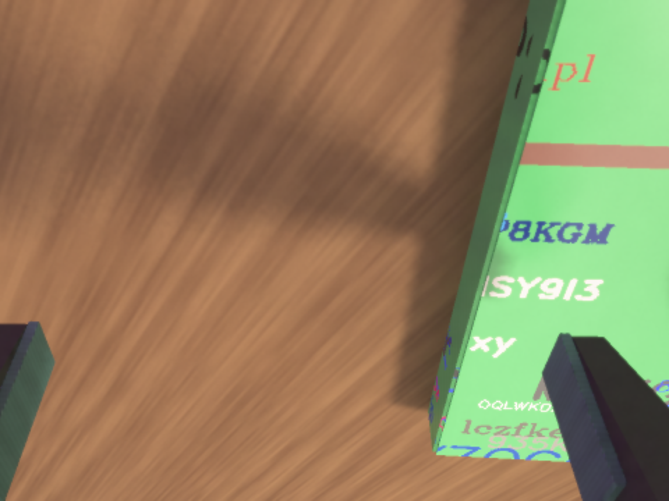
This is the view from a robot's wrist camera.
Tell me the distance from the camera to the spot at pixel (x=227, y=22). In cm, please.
Roughly 11.7 cm
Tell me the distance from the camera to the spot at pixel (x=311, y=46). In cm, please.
Roughly 12.1 cm
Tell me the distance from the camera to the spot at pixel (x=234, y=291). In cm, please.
Roughly 16.6 cm
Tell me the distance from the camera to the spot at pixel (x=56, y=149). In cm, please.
Roughly 13.7 cm
